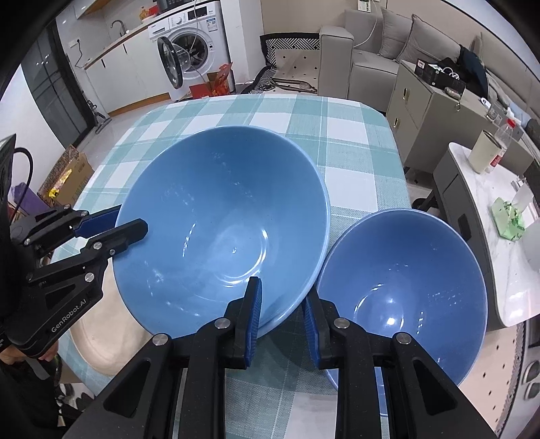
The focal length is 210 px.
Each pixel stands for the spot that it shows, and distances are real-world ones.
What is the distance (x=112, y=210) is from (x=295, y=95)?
454 mm

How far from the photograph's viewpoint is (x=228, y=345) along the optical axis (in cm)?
6.8

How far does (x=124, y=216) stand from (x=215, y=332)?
0.14 m

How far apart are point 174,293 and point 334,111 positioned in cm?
43.2

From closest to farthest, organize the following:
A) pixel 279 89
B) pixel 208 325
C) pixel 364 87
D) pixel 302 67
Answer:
1. pixel 208 325
2. pixel 364 87
3. pixel 279 89
4. pixel 302 67

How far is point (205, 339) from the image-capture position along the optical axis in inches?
2.55

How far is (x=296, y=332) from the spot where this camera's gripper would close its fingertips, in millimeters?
94

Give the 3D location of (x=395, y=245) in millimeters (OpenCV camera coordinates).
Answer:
(109, 12, 173)

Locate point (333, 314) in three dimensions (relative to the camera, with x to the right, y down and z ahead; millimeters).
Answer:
(23, 36, 84)

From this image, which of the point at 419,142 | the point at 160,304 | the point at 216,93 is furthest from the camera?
the point at 216,93

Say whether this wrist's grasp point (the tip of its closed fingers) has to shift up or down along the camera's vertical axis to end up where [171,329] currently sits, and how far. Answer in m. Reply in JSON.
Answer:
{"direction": "down", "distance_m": 0.029}

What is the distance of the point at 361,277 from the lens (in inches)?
6.99

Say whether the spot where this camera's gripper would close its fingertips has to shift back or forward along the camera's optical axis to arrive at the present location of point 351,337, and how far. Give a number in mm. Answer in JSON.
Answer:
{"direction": "back", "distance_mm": 62}

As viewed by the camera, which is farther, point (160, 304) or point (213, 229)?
point (213, 229)

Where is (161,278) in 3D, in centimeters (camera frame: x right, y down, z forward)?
(-10.2, 3.9, 15.3)

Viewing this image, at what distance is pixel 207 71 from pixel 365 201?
1.60 metres

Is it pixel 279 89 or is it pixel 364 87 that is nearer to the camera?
pixel 364 87

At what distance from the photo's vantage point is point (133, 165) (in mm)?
343

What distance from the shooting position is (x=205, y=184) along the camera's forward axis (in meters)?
0.18

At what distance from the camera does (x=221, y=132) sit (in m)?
0.16

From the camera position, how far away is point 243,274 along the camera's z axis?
0.19 meters

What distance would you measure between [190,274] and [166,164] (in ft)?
0.34

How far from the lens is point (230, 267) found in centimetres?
18.9

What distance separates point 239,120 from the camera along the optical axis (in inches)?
14.70

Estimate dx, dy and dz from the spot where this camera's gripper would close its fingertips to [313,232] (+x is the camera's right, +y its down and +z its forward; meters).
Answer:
(0.020, -0.037, 0.001)

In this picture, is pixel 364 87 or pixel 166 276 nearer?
pixel 166 276

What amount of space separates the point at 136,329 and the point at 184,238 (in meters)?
0.13
